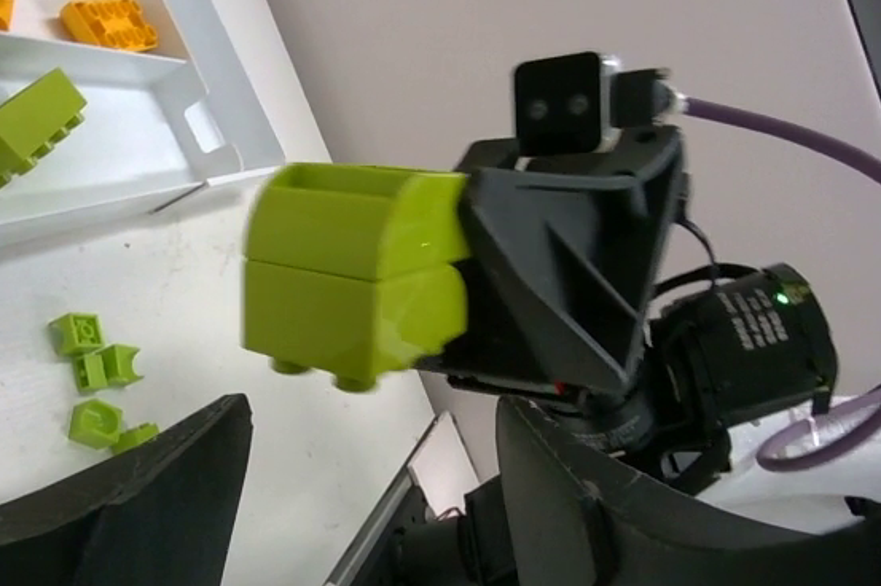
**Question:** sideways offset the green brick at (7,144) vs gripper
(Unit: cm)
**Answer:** left by 15.0 cm

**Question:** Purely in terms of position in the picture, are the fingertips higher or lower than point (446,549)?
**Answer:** higher

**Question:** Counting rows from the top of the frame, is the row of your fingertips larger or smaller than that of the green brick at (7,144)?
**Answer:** larger

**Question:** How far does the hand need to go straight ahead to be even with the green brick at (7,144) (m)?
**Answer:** 0.132 m

